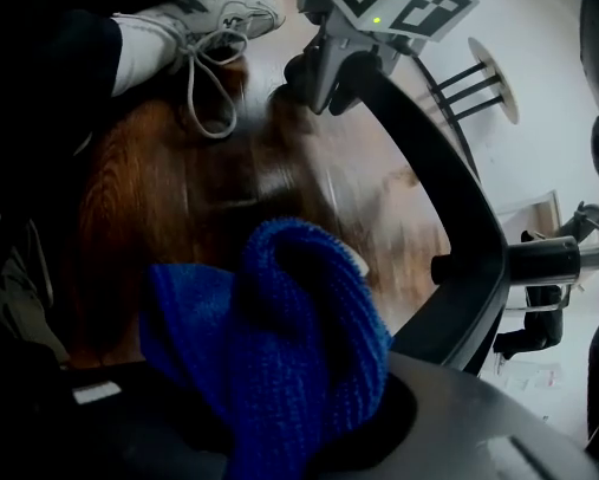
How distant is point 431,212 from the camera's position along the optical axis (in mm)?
429

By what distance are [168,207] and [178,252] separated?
0.039 metres

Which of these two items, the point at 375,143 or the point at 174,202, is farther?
the point at 375,143

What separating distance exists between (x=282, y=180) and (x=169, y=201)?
115 mm

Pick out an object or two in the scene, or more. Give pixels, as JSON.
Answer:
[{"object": "cloth", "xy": [273, 365]}]

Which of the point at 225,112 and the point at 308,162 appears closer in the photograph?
the point at 225,112

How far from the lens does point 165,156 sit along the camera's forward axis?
130 millimetres

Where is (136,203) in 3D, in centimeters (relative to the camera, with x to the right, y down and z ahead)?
(-13.3, -3.1, 11.4)

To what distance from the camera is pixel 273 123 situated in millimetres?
198

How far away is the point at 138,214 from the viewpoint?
11.4 centimetres

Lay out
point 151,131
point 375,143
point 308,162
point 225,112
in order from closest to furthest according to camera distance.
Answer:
point 151,131 < point 225,112 < point 308,162 < point 375,143

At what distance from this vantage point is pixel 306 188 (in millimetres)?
207

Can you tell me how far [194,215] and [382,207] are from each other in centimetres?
27.6

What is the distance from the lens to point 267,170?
18.3cm

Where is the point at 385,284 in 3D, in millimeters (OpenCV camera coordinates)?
(137, 69, 262)

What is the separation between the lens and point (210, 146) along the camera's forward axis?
0.506ft

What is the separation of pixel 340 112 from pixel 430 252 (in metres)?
0.375

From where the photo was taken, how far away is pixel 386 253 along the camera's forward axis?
0.274 metres
